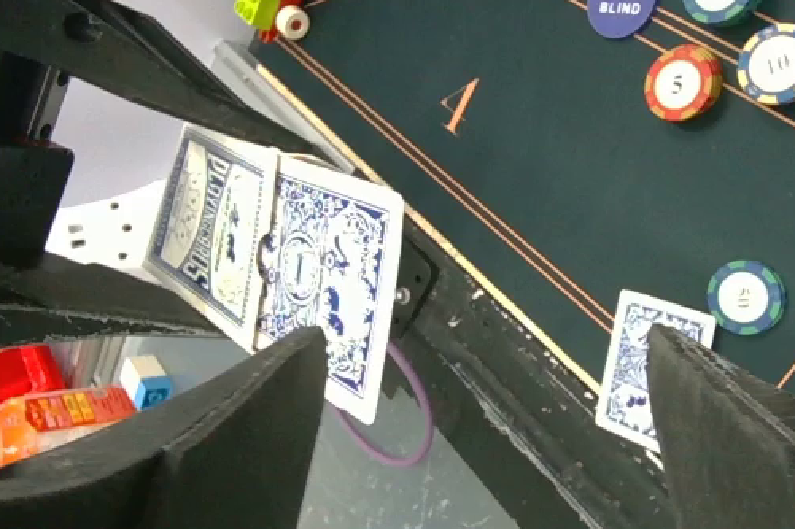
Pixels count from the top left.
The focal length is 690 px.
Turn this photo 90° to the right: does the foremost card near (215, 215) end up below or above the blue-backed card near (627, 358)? above
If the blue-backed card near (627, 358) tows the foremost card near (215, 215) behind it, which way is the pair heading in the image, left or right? right
